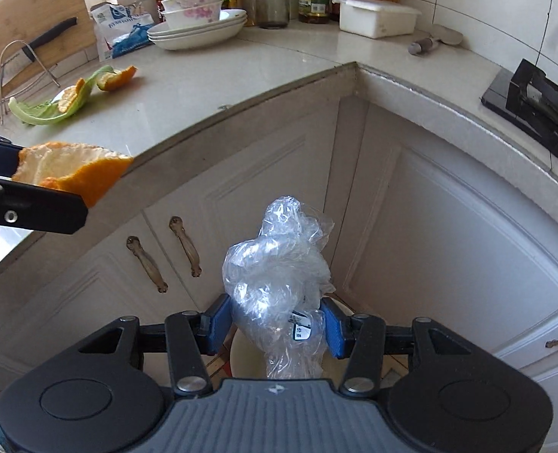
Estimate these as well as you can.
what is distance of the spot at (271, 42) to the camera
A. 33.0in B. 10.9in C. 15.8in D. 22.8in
C
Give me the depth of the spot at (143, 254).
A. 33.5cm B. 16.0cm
A
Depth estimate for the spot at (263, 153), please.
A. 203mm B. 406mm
B
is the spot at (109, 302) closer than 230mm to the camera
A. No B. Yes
A
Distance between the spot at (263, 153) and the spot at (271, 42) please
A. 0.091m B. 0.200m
B
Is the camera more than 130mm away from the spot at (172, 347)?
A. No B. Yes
A
